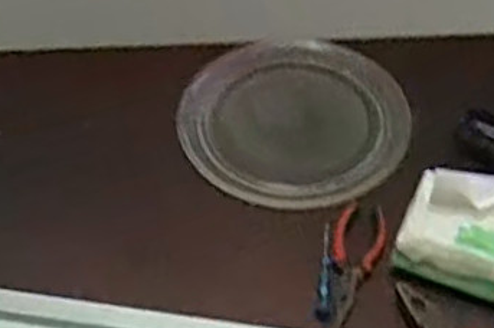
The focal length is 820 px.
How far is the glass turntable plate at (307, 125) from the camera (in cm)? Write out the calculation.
Edge pixels: (175, 125), (412, 125)
Actual size ≈ 25.7 cm
Apparent size = 412 - 175 = 237 px
Depth = focal length · actual size / apparent size = 820 · 25.7 / 237 = 88.9 cm
